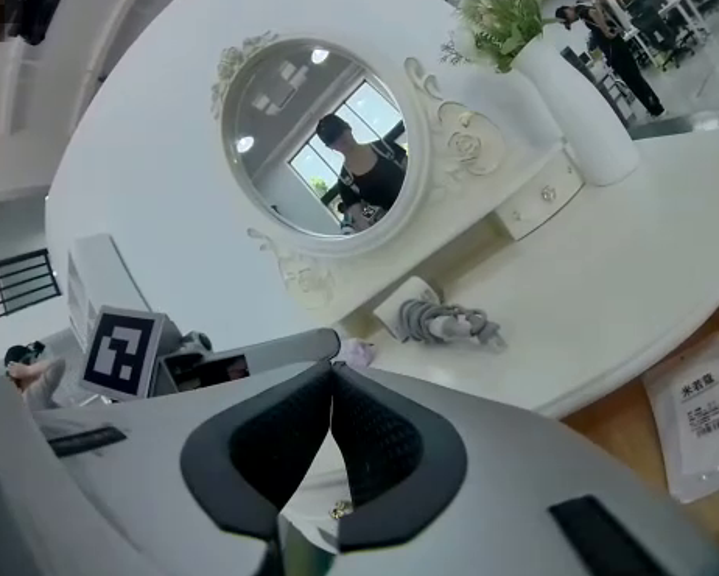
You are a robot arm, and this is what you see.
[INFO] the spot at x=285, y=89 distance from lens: 17.5 inches
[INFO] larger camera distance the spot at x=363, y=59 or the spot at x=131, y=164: the spot at x=131, y=164
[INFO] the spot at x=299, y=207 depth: 22.1 inches
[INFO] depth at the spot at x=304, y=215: 22.3 inches
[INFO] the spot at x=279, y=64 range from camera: 16.2 inches
